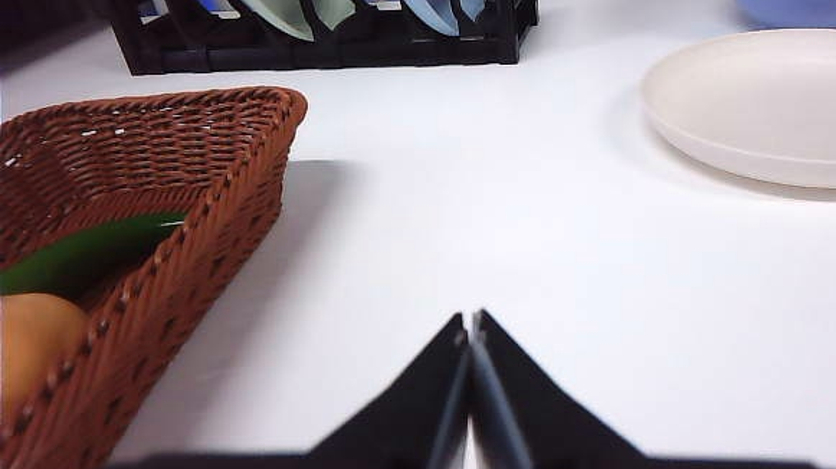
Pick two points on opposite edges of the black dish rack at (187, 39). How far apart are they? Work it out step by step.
Physical span ~ 41.4 cm
Opposite edges: (117, 34), (535, 0)
Span in the image = sqrt((535 - 117)**2 + (34 - 0)**2) = 419 px
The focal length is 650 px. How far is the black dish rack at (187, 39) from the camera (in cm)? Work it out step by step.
Distance = focal length * physical span / span in the image = 650 * 41.4 / 419 = 64.2 cm
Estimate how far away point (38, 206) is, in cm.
39.0
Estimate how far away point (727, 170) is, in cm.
35.2
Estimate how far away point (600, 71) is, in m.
0.529
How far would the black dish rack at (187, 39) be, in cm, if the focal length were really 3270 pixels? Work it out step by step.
Distance = focal length * physical span / span in the image = 3270 * 41.4 / 419 = 323.1 cm
